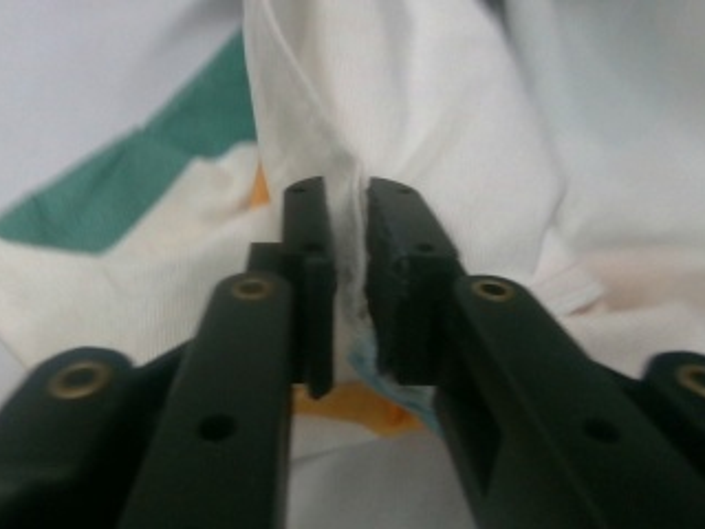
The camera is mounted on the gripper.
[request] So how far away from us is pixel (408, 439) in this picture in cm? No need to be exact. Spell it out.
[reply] Fifteen centimetres
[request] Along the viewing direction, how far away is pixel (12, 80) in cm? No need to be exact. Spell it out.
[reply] Twenty centimetres
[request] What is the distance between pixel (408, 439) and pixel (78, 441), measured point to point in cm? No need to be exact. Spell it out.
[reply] Twelve centimetres
